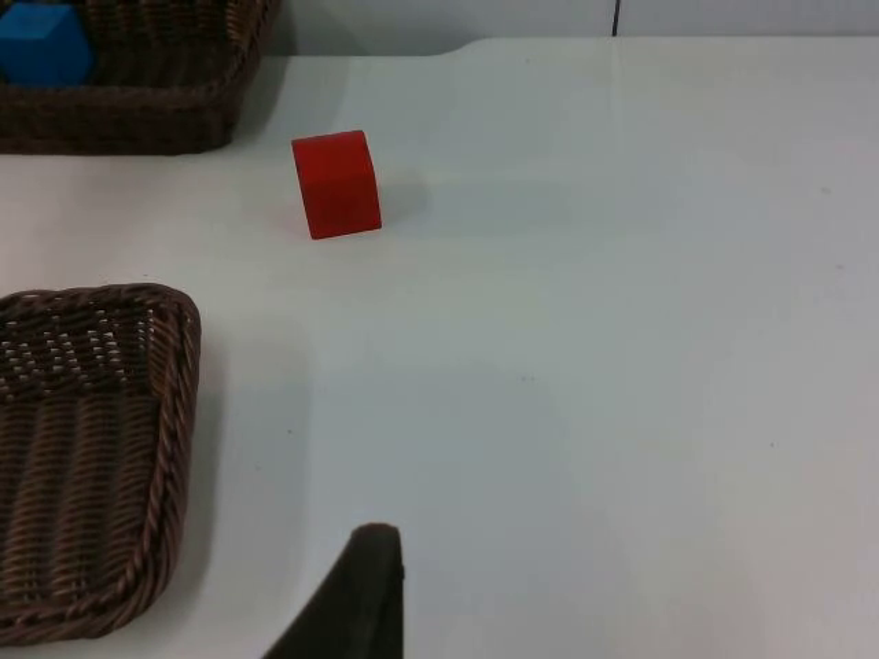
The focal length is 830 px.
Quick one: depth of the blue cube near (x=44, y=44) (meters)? 0.621 meters.
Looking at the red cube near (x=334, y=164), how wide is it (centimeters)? 4.7 centimeters.
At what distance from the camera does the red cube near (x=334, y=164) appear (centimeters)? 53.5 centimeters.
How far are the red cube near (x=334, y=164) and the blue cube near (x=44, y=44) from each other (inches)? 10.3 inches.
